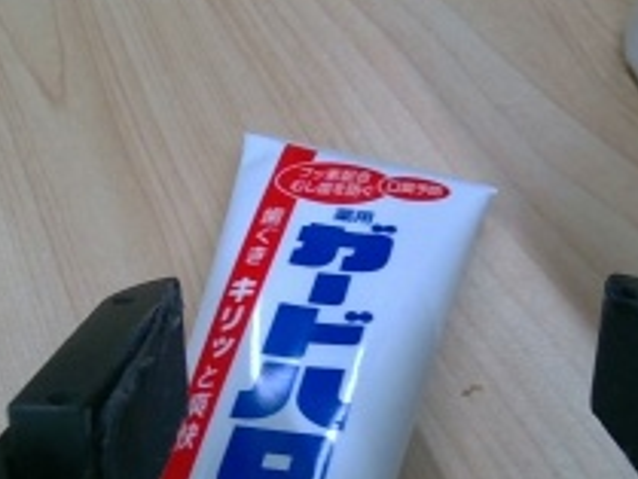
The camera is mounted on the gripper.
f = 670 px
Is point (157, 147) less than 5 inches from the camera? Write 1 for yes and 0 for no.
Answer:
0
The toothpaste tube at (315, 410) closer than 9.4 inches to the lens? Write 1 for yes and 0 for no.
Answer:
1
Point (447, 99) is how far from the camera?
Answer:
7.1 inches
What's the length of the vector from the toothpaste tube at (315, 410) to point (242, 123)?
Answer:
3.5 inches
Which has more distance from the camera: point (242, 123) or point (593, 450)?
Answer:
point (242, 123)
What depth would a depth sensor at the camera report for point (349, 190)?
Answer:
5.9 inches
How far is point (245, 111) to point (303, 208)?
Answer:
1.9 inches
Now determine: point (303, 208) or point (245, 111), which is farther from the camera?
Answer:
point (245, 111)
